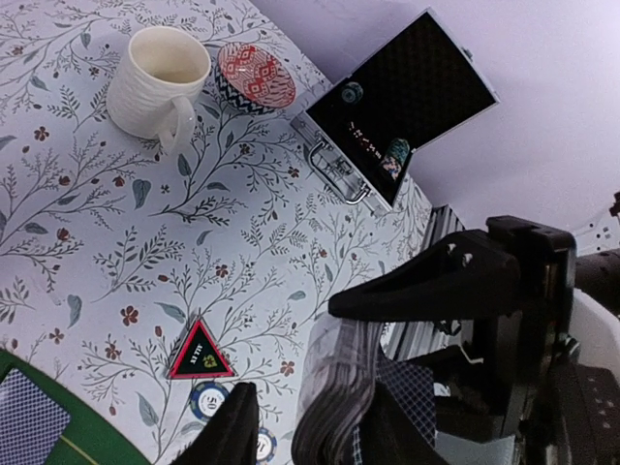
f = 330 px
The cream mug at 165,67 - up or down from the gripper's centerline in the wrist image? Direction: up.
Estimate depth: the cream mug at 165,67. Estimated at 314 mm.
how much left or right till im lined up with the triangular marker at 201,358 Estimate: 97 mm left.
What is the depth gap between the gripper fingertips and the triangular marker at 201,358, along the approach direction only? It's 132 mm.
Robot, how far forward along the gripper's pointing direction is the patterned dish at 253,79 from your fingertips? About 422 mm along the axis.
